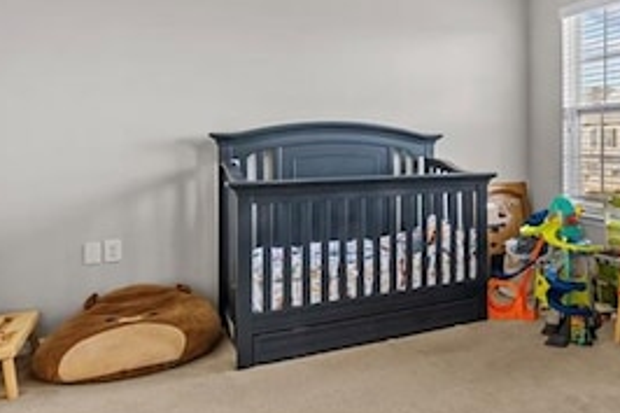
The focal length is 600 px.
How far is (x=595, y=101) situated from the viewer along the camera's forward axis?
382 centimetres

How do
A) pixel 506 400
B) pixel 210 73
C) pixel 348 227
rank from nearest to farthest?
pixel 506 400 → pixel 348 227 → pixel 210 73

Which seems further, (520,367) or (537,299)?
(537,299)

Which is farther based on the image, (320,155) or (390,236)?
(320,155)

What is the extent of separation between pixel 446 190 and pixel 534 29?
1892mm

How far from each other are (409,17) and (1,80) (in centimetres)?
238

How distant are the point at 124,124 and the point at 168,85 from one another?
1.06ft

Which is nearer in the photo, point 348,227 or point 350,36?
point 348,227

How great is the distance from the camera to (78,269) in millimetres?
3697

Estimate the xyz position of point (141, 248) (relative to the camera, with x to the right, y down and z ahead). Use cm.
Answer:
(-88, 22, 379)

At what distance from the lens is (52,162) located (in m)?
3.64

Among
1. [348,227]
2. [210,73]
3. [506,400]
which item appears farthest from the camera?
[210,73]

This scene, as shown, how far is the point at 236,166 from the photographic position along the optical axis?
11.8 ft

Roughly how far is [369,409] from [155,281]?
1.77 metres

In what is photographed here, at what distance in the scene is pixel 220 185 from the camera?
12.6 ft

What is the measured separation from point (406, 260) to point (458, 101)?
158 cm

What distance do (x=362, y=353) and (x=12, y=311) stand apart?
1.79 metres

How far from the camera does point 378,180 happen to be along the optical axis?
10.5 feet

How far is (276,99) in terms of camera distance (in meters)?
3.94

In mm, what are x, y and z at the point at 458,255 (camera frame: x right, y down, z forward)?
(868, 285, 3388)

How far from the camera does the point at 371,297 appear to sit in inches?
127

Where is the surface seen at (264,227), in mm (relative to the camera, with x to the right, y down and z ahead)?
(-177, 92, 3067)

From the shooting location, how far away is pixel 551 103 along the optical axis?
4.22 metres
